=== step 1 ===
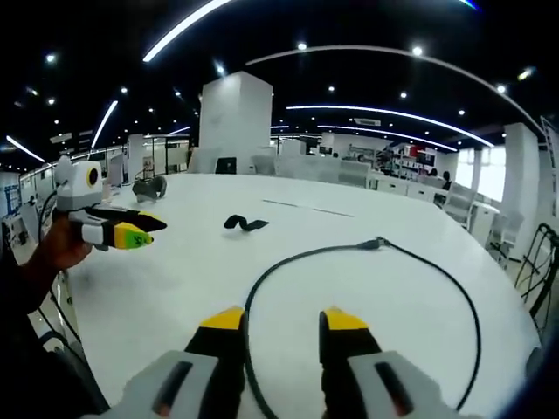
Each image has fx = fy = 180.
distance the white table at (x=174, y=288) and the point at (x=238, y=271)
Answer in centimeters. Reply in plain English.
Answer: I'd say 9.1 centimetres.
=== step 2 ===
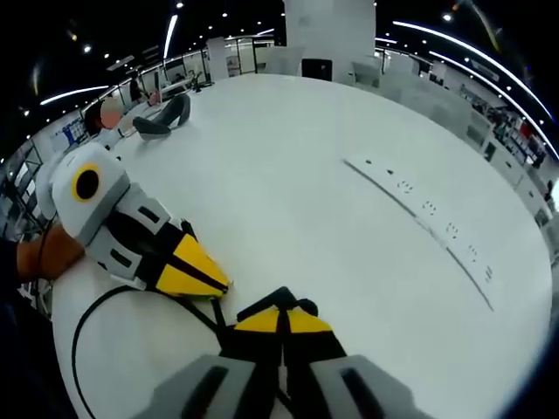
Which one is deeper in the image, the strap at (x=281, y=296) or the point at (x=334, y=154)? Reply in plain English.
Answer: The point at (x=334, y=154), it's more distant.
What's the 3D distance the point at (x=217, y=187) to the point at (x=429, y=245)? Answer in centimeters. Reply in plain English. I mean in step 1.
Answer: approx 89.3 centimetres
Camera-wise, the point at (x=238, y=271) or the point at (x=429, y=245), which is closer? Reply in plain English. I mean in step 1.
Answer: Closer: the point at (x=238, y=271)
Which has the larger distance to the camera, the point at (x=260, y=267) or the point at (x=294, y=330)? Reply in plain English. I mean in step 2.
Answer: The point at (x=260, y=267), it's more distant.
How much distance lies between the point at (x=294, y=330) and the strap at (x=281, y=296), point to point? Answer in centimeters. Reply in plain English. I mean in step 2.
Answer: Just about 4.8 centimetres.
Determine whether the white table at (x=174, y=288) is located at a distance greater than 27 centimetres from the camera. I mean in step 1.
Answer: Nope.
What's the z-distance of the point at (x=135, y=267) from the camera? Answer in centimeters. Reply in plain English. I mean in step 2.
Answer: About 10.5 centimetres from the camera.
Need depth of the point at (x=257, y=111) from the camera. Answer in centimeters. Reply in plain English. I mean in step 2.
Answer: Somewhere near 40.8 centimetres.
